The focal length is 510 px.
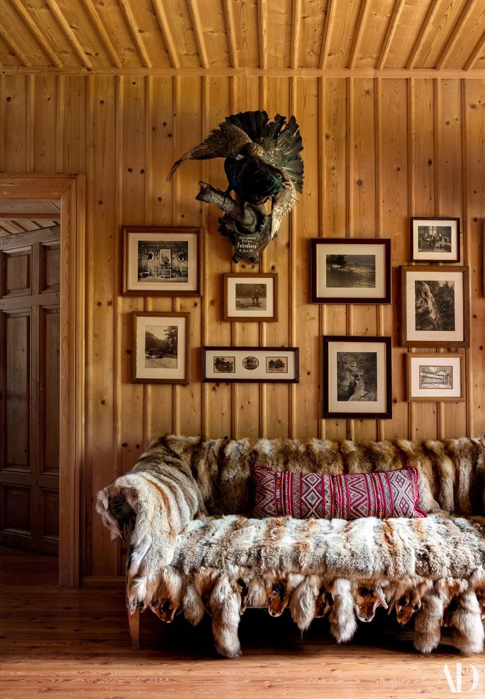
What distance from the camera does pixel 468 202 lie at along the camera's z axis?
318 centimetres

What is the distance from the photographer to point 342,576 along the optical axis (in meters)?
2.14

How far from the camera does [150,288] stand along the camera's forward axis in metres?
3.13

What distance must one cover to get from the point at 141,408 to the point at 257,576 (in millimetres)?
1334

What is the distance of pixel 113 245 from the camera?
3154 mm

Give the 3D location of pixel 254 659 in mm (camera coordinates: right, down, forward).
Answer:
(51, 1330, 2207)

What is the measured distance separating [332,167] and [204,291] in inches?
43.3

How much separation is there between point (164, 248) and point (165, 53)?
1125 millimetres

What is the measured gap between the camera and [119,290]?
3150mm

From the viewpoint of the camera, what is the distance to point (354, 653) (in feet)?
7.43

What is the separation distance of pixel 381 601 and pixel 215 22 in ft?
9.63

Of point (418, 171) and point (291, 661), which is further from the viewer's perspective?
point (418, 171)

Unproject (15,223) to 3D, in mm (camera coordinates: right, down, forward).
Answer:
(-1744, -968, 3945)

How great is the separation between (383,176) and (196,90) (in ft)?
4.16

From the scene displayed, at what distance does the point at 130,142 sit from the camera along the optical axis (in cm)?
316

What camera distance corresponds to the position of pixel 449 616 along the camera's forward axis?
2152 mm

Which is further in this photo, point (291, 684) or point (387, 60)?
point (387, 60)

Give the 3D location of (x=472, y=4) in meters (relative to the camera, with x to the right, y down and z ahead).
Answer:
(1.15, -1.72, 2.57)

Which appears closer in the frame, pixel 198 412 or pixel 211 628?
pixel 211 628

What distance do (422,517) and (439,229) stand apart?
171cm

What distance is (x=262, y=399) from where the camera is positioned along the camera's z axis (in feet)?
10.3
